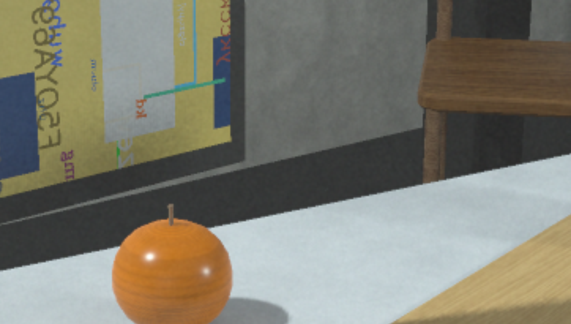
Depth estimate for the spot at pixel column 199, row 95, please. (Unit: centimetres) A rough figure will do. Don't use digits.
Sixty-nine centimetres.
How far is the spot at pixel column 59, row 192 from me, looking through this camera, in centimetres? A rough figure will do. Don't use digits.
Sixty-five centimetres.
At what distance from the camera does the spot at pixel column 494, row 321 appear, in centimetres? A rough figure will do. Don't use digits.
Seventy-eight centimetres.
Need depth of the spot at pixel column 59, row 149 from the camera. (Unit: centimetres) A rough figure will do. Don't use digits.
Sixty-four centimetres.
Distance of the spot at pixel column 153, row 154 from camera < 100 centimetres?
Yes.
please estimate depth for the spot at pixel column 215, row 310
(Unit: centimetres) A rough figure will do. Don't use digits.
Seventy-five centimetres.
If you stretched a string from the spot at pixel column 59, row 192 straight to the spot at pixel column 199, row 95, how long would it be, in centimetres? A rough figure will do. Don't use digits.
Eight centimetres.
110 centimetres — is the spot at pixel column 71, row 269 closer than that to the camera?
Yes.
